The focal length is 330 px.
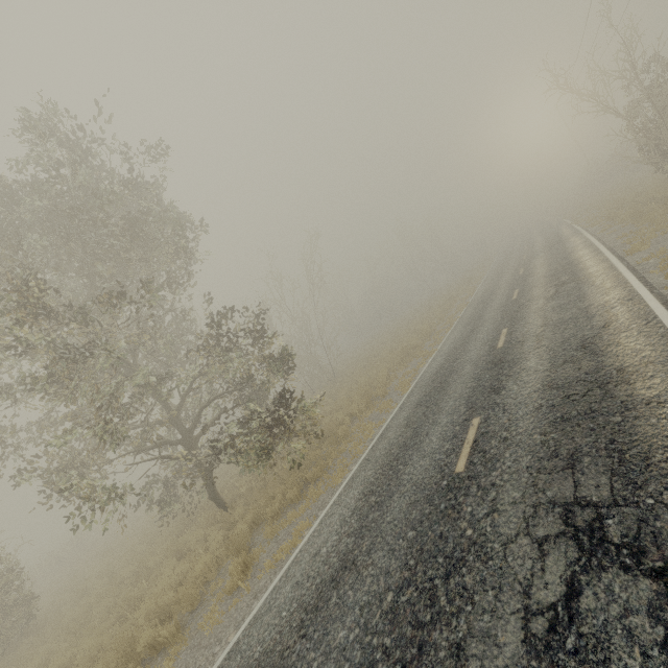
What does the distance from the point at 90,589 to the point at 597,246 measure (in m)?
26.7

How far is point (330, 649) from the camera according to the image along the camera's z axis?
4238 millimetres

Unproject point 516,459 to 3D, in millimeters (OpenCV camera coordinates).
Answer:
(2918, 2015, 5352)

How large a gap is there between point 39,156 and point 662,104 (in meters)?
24.1

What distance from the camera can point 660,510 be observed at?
3424 mm

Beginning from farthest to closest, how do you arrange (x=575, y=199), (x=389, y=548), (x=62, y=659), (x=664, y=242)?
1. (x=575, y=199)
2. (x=664, y=242)
3. (x=62, y=659)
4. (x=389, y=548)

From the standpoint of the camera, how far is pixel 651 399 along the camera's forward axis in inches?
192

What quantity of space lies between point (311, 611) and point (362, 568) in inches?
38.5

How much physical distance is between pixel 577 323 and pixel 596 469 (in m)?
5.73

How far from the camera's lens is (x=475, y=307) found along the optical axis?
63.3 feet

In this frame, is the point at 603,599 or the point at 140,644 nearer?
the point at 603,599

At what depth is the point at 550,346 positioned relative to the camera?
27.6 feet

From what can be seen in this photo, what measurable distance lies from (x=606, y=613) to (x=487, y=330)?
440 inches

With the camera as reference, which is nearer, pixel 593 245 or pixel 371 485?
pixel 371 485

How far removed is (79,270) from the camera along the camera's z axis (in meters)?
11.6

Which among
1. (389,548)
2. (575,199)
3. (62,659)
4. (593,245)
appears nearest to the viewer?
(389,548)

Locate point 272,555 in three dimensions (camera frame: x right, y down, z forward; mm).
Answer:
(-1446, 5253, 7910)

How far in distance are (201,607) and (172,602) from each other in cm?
141

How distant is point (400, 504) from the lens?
616 centimetres

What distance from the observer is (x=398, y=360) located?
61.4 ft

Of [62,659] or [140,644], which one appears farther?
[62,659]

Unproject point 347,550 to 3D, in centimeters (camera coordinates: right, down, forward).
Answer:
(23, 384, 592)
